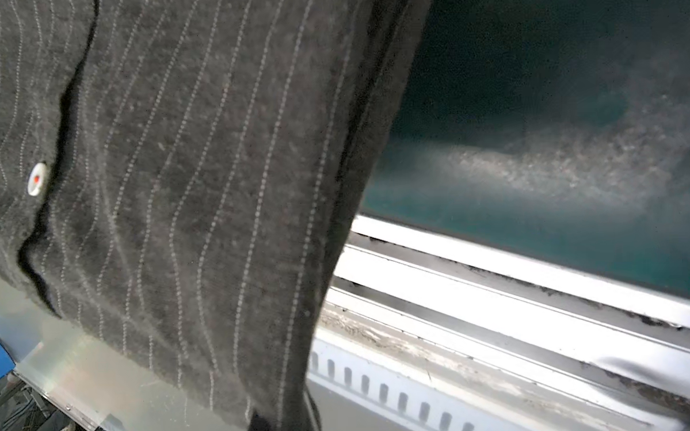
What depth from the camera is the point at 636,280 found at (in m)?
0.15

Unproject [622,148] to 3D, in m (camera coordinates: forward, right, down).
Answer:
(0.134, 0.081, -0.019)

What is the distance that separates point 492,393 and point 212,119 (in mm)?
178

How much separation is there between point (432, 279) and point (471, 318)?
0.02 m

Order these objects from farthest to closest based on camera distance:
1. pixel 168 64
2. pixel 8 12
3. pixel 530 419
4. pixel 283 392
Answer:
pixel 530 419 > pixel 8 12 > pixel 168 64 > pixel 283 392

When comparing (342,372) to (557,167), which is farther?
(342,372)

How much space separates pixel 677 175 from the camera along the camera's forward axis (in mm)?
133

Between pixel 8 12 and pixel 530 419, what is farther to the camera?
pixel 530 419

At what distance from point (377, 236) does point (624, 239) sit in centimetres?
8.3

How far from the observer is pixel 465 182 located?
155 mm

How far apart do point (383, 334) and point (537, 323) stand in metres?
0.07

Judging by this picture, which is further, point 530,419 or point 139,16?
point 530,419

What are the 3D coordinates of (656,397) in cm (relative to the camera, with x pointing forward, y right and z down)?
(17.3, 11.2, 6.3)

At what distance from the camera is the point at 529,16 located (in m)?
0.12

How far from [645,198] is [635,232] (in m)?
0.01

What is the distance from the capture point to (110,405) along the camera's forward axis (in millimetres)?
471

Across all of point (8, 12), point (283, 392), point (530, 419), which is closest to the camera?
point (283, 392)

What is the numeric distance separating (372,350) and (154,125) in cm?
16.2

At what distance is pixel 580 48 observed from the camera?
4.83 inches

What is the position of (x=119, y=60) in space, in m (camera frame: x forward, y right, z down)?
(0.122, -0.080, -0.052)

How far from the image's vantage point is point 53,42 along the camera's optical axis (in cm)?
14.1

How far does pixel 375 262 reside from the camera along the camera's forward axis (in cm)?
18.9

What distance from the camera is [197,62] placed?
10.4 cm
